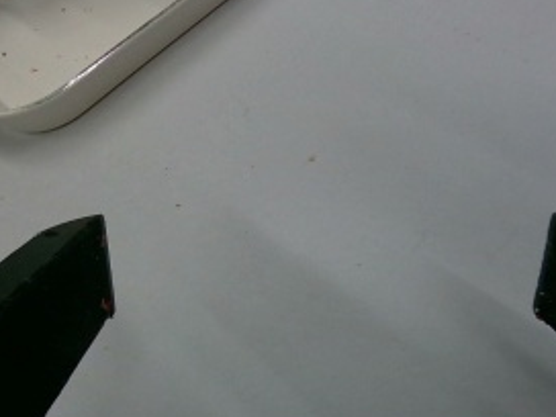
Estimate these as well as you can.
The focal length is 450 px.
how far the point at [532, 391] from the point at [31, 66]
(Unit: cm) 21.6 cm
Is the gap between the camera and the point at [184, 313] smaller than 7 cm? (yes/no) no
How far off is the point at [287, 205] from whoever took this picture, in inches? 5.5 in
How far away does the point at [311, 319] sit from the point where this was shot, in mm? 121 mm
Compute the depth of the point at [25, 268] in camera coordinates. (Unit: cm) 7.0 cm
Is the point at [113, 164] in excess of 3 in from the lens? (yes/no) yes
